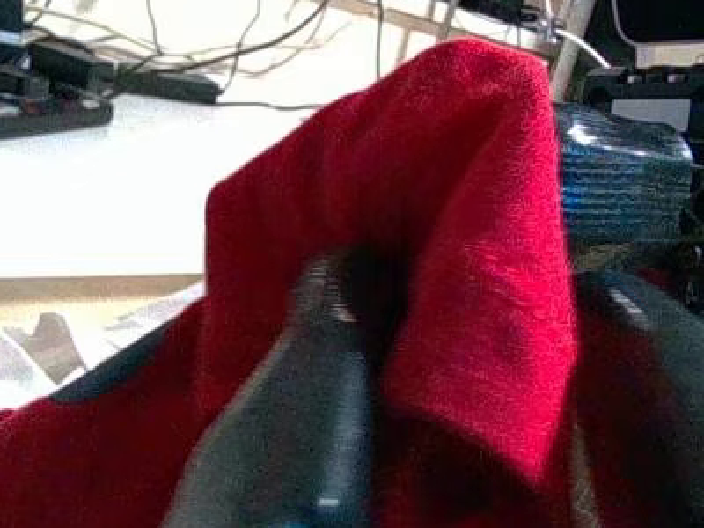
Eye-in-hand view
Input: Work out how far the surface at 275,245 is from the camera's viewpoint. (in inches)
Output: About 4.2in.
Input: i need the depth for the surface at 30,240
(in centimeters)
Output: About 56.6cm.
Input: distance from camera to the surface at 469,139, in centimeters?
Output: About 8.3cm.
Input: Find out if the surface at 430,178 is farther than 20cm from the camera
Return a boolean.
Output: False
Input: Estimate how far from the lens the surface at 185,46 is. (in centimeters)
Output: About 105.1cm.
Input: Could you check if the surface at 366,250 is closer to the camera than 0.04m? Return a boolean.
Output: False
